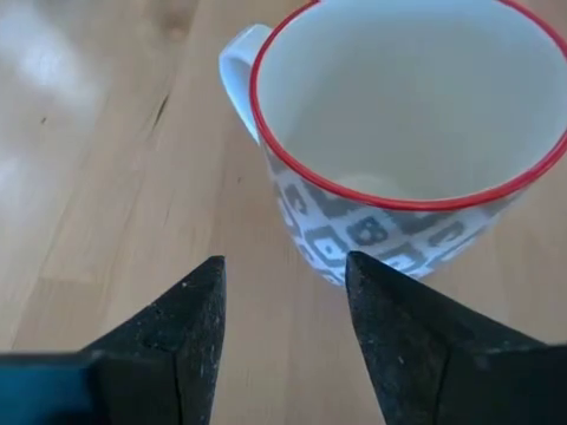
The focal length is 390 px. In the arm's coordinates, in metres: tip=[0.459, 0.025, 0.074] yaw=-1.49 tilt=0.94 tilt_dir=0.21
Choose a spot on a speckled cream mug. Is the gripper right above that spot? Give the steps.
Speckled cream mug: pixel (406, 99)
Where the gripper would land: (296, 346)
Error right in the image ≈ 0.050 m
Error up in the image ≈ 0.069 m
Image right, in the arm's axes = (cos(yaw), sin(yaw)) = (cos(-1.49), sin(-1.49)) = (0.081, -0.997)
Image up, in the arm's axes = (-sin(yaw), cos(yaw)) = (0.997, 0.081)
Move = error right × image right + error up × image up = 0.050 × (0.081, -0.997) + 0.069 × (0.997, 0.081) = (0.073, -0.044) m
New position = tip + move = (0.459, 0.025) + (0.073, -0.044) = (0.532, -0.019) m
Distance to move = √(0.073² + (-0.044)²) = 0.085 m
Lined up (within 0.02 m)? 0.085 ≥ 0.02, so no
